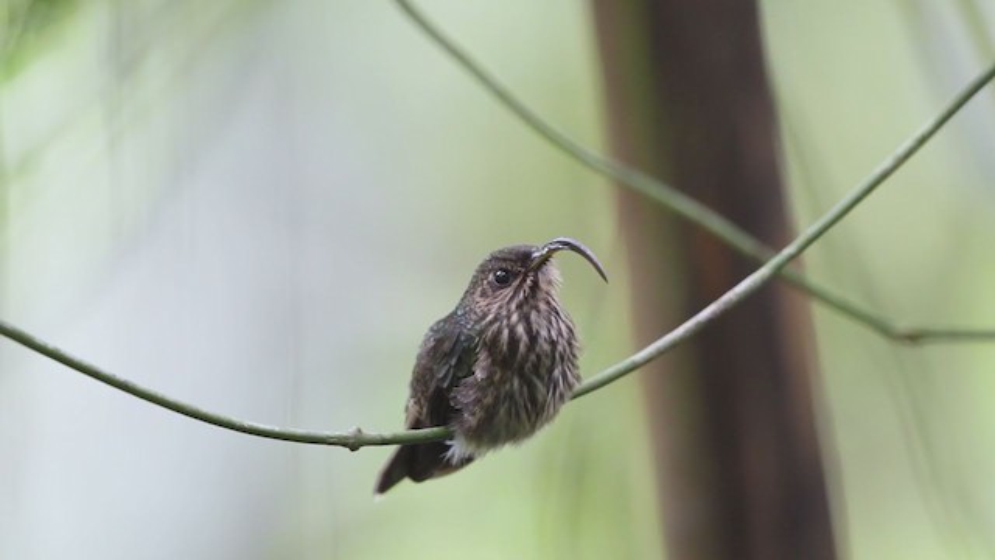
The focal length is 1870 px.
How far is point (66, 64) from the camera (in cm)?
70.1
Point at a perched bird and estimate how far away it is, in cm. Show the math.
Position in the image: (492, 363)
Edges: (380, 493), (569, 238)
Apparent size = sqrt((569 - 380)^2 + (493 - 238)^2) = 317 px
Real size ≈ 9.3 cm
Depth = focal length * real size / apparent size = 1870 * 9.3 / 317 = 54.9 cm
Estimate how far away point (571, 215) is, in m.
0.75
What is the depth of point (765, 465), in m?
0.57
